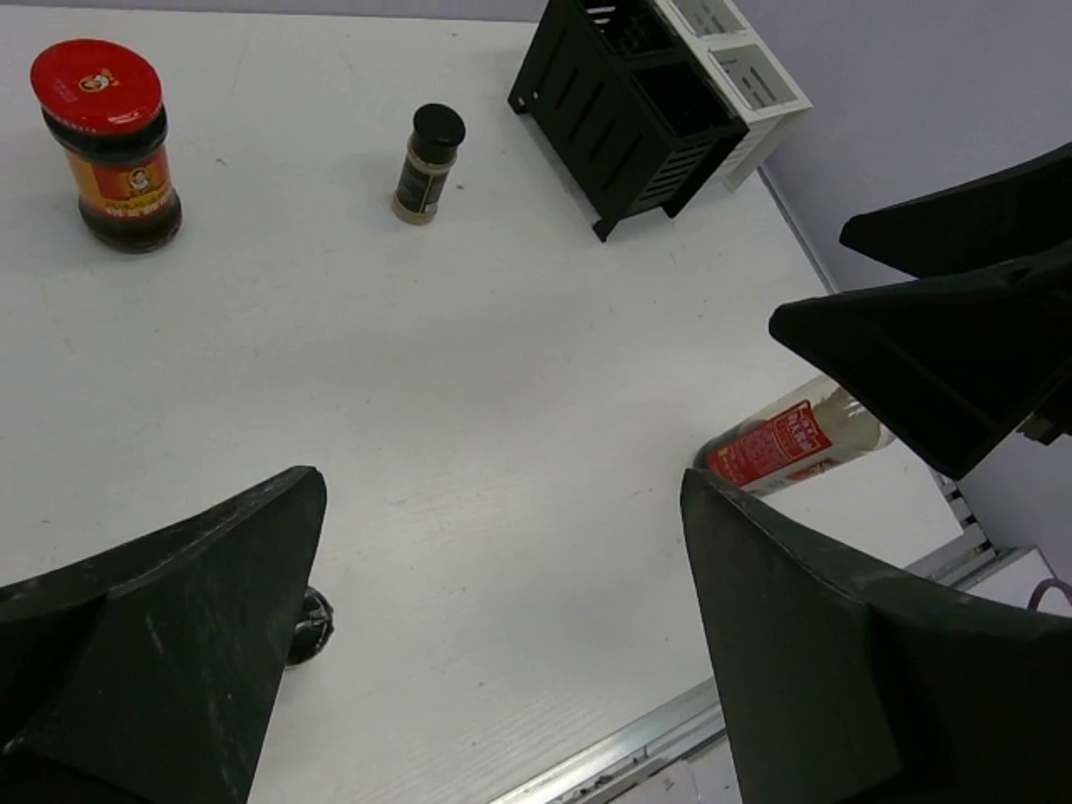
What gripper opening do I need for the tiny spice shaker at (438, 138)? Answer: 3.5cm
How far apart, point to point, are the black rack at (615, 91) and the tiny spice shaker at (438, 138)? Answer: 17.5cm
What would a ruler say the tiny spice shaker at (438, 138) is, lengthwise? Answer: 10.7cm
